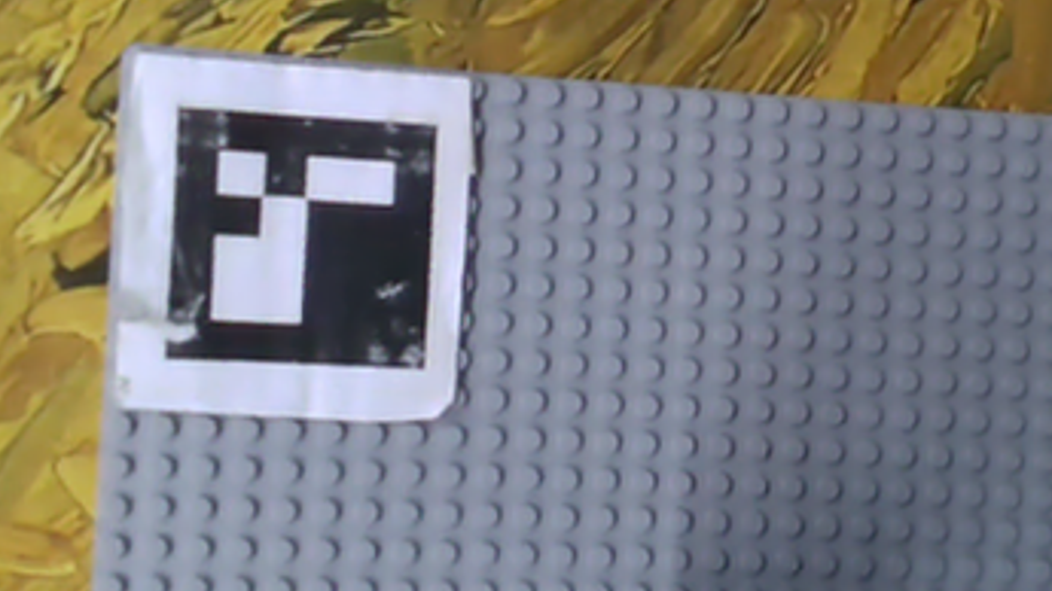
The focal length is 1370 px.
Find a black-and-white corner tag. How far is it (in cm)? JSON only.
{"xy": [294, 156], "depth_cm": 27.7}
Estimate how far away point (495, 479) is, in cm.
28.3
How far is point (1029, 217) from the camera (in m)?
0.299
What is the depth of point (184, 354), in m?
0.273
